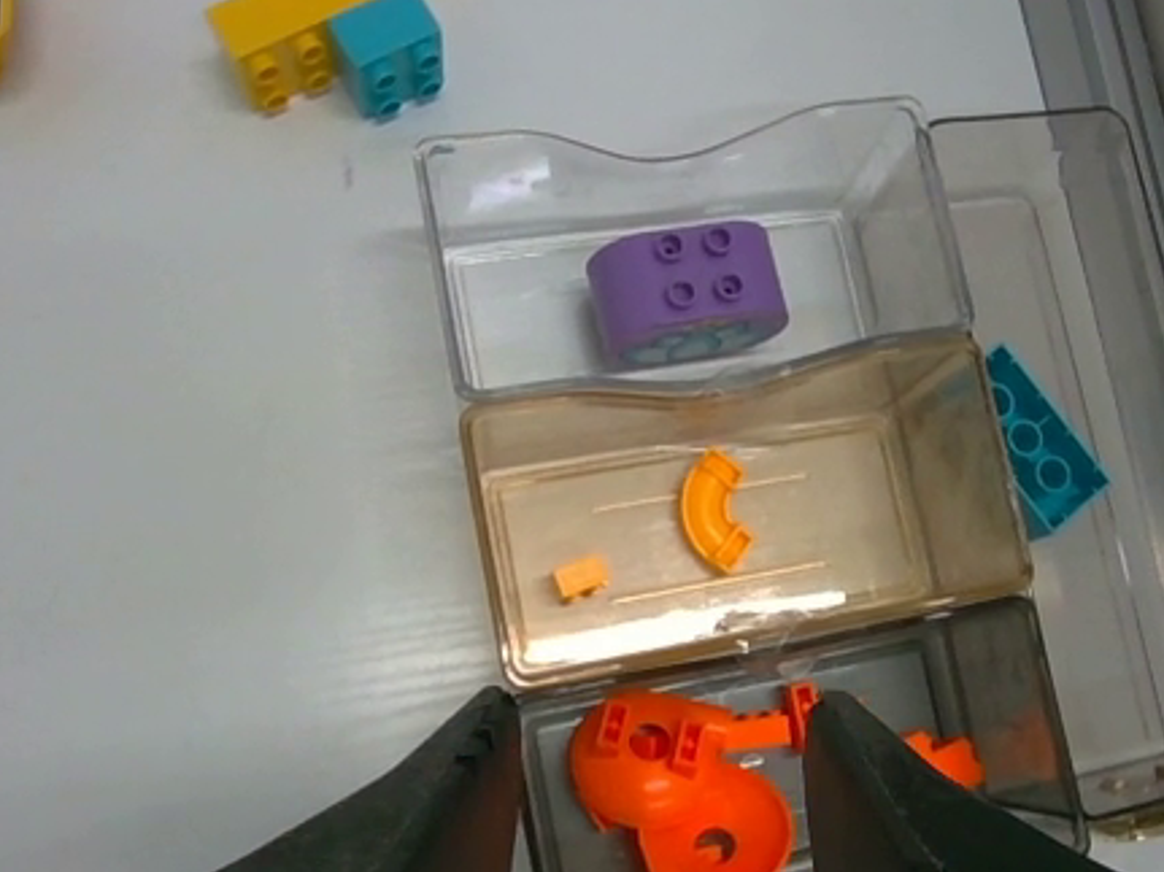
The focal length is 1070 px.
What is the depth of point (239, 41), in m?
0.331
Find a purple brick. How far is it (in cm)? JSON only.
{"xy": [681, 292], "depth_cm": 33.6}
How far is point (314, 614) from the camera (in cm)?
33.8
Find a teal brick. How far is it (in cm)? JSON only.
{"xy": [387, 44], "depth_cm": 33.9}
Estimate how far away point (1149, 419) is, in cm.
41.5
